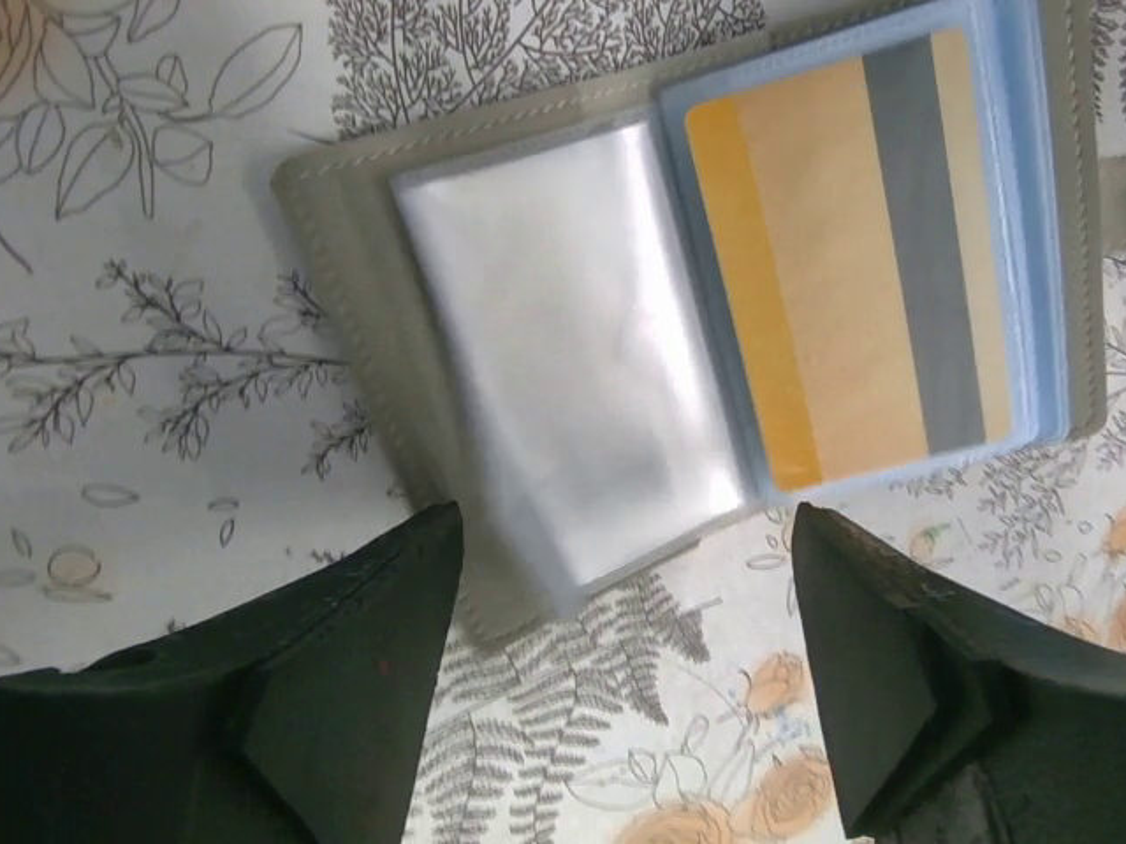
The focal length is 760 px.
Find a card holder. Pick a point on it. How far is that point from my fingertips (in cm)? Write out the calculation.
Where the fingertips would meet: pixel (631, 525), depth ≈ 14.9 cm
Card holder: pixel (537, 303), depth ≈ 14.7 cm
Ahead = object depth − fingertip depth = 14.7 − 14.9 = -0.2 cm
Right of the fingertips ≈ -1.8 cm
Down from the fingertips ≈ -4.3 cm
Distance = √(ahead² + right² + down²) = √((-0.2)² + (-1.8)² + (-4.3)²) = 4.7 cm
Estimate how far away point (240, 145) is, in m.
0.128
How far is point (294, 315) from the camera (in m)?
0.138
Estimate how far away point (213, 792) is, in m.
0.063
